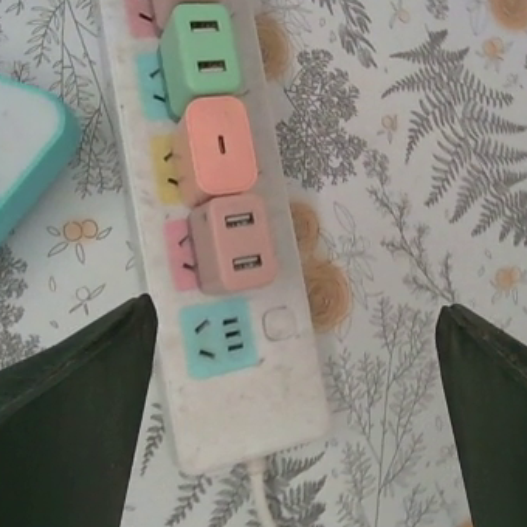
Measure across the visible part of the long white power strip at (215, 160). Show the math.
True span: about 7.6 cm
Endpoints: (127, 176), (278, 150)
Span in pixels = sqrt((278 - 127)^2 + (176 - 150)^2) = 153 px
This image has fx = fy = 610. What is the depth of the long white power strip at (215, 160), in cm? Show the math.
Distance from the camera = focal length * true span / span in pixels = 610 * 7.6 / 153 = 30.3 cm
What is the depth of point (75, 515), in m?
0.099
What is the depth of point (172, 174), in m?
0.295
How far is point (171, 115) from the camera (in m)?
0.294
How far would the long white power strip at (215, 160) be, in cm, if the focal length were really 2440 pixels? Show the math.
Distance from the camera = focal length * true span / span in pixels = 2440 * 7.6 / 153 = 121.2 cm
